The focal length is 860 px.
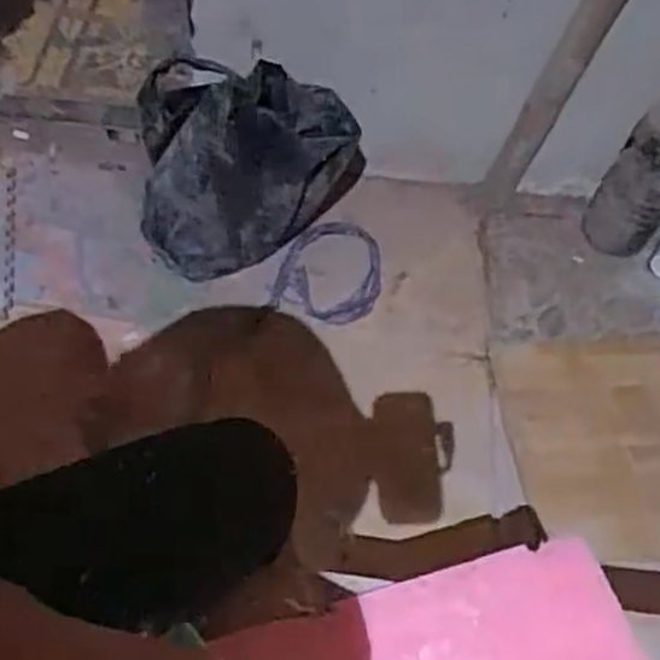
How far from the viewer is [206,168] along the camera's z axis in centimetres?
113.6

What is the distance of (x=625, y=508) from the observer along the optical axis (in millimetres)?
1147

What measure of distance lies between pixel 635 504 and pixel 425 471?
0.27 metres

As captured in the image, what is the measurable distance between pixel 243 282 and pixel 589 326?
1.687ft

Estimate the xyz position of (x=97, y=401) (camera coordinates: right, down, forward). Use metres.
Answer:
(-0.321, 0.098, 1.170)

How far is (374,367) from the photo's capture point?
123.6cm

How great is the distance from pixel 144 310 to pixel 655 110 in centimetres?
77.8

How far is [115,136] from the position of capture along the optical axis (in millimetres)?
1344

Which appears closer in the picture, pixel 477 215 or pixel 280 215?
pixel 280 215

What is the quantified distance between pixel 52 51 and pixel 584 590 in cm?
127.3

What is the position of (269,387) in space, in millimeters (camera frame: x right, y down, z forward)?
(-86, 80, 1208)

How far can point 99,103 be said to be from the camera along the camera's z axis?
4.414ft

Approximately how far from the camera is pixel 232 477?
26.22 inches

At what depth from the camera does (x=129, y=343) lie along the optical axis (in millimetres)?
1219

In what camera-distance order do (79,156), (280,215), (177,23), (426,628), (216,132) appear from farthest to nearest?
1. (177,23)
2. (79,156)
3. (280,215)
4. (216,132)
5. (426,628)

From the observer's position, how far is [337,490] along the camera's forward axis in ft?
3.73

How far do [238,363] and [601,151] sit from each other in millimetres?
662

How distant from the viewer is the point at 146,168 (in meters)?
1.33

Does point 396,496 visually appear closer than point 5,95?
Yes

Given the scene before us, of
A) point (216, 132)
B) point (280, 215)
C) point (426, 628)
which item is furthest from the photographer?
point (280, 215)

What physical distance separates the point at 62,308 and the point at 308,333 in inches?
14.16

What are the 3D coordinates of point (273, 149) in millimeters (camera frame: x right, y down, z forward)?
(-75, -240, 1118)

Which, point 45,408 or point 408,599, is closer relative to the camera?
point 408,599
